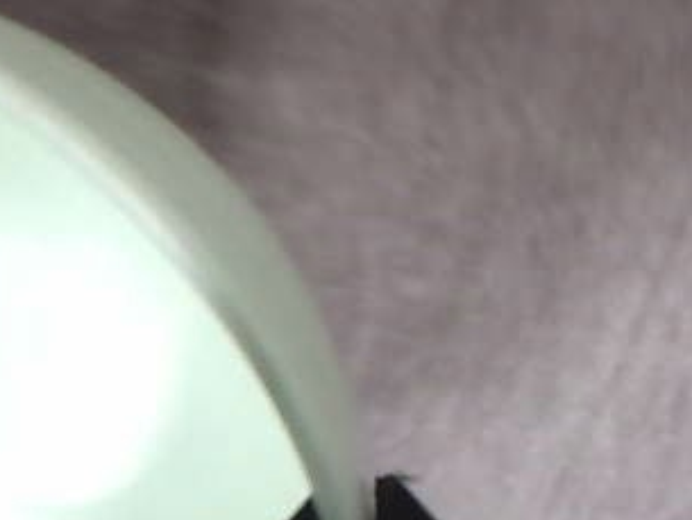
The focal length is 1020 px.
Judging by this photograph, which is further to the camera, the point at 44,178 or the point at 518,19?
the point at 518,19

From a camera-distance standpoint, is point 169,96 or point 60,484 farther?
point 169,96

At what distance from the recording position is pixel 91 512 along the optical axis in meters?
0.163

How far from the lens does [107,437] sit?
0.530 ft

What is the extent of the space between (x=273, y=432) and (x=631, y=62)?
8.7 cm

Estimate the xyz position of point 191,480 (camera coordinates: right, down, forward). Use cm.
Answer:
(-2.3, 3.3, 15.4)

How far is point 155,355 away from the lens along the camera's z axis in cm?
15.4

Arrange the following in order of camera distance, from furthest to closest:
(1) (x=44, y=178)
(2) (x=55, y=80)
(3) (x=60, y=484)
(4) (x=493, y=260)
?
(4) (x=493, y=260) > (3) (x=60, y=484) > (1) (x=44, y=178) > (2) (x=55, y=80)

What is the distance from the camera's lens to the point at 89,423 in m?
0.162

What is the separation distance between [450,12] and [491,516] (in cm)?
9.4

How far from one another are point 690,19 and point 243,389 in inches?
3.75

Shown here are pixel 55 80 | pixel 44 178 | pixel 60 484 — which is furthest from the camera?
pixel 60 484

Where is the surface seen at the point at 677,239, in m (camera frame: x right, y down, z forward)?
(0.058, -0.004, 0.178)

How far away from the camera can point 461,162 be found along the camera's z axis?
0.182 metres

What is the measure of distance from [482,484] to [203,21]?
0.330 ft

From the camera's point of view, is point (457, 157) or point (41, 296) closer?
point (41, 296)

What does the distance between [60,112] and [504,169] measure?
0.106 metres

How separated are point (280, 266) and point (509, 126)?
2.94 inches

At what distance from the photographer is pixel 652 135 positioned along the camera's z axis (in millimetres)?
175

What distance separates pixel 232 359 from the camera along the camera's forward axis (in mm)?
145

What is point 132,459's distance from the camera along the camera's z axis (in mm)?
161

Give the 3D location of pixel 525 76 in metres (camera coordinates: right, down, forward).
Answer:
(0.031, -0.032, 0.177)

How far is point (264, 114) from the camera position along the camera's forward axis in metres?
0.187
